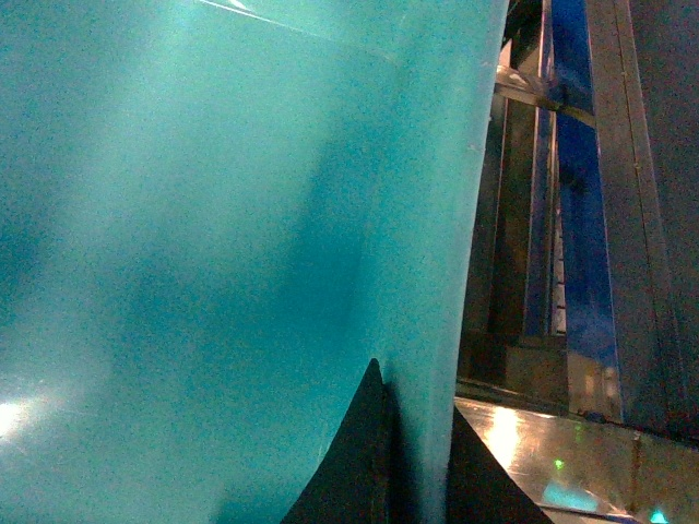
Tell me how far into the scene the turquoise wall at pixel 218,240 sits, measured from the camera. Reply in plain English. The depth is 6.8 inches.
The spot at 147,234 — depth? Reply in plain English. That's 6.8 inches.
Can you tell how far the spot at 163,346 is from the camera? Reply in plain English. Its depth is about 6.4 inches.
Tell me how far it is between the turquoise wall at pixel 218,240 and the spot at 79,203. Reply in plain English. Looks like 2.3 inches.
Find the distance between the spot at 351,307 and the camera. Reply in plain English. Roughly 6.8 inches.
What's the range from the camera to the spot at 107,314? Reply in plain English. Somewhere near 6.5 inches.
